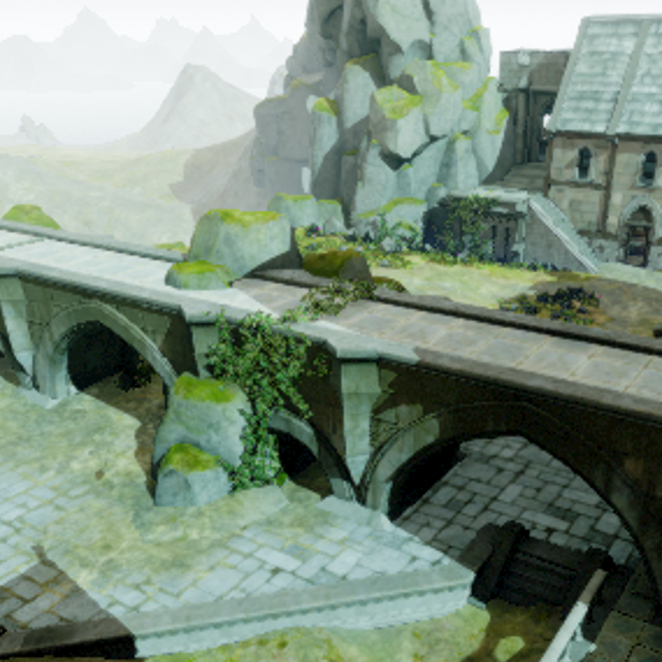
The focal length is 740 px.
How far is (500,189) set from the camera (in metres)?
49.7

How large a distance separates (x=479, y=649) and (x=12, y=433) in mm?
17610

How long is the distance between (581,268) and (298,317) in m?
29.3

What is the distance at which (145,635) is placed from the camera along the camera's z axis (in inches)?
641

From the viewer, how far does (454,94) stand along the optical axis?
50.1 m

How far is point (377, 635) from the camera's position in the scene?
1690 cm

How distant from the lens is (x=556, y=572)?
1742 centimetres

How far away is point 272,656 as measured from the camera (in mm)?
16242

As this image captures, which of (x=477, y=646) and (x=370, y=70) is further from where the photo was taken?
(x=370, y=70)

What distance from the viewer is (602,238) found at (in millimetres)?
46216

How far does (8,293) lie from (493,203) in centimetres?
3023

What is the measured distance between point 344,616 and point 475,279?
2893 centimetres

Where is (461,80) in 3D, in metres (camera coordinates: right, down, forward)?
(8.80, -16.02, 51.31)

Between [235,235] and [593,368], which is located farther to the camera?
[235,235]

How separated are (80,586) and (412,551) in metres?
8.20

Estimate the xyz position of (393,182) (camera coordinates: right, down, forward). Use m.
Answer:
(4.41, -9.48, 51.17)

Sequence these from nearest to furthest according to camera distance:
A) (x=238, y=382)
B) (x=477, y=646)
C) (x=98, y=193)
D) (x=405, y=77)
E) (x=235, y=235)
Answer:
(x=477, y=646) < (x=238, y=382) < (x=235, y=235) < (x=405, y=77) < (x=98, y=193)

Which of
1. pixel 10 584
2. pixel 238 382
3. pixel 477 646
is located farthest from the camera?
pixel 238 382

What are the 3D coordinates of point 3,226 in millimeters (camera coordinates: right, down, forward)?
(-13010, -3912, 32532)

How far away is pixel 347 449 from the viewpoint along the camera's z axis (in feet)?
63.1

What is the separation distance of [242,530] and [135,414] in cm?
858

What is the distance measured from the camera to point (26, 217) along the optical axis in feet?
164
